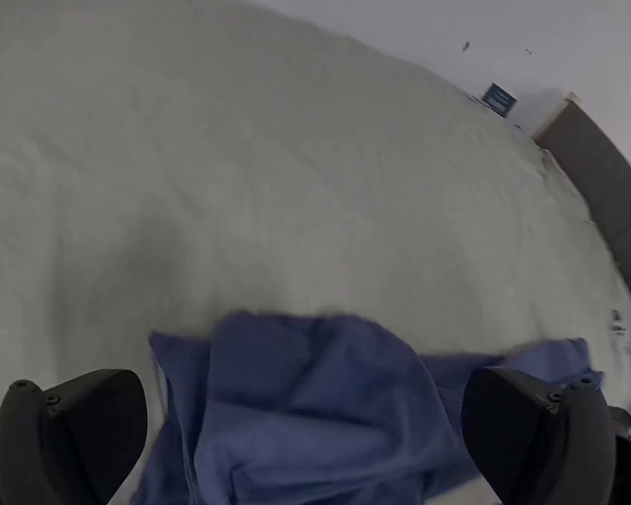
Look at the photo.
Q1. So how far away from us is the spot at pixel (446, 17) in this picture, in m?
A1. 0.841 m

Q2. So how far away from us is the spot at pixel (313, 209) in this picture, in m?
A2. 0.333 m

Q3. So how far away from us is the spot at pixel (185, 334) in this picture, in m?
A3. 0.211 m

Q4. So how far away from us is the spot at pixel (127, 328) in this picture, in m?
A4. 0.191 m

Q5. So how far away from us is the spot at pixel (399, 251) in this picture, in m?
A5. 0.362 m

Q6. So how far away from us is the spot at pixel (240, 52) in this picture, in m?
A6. 0.467 m

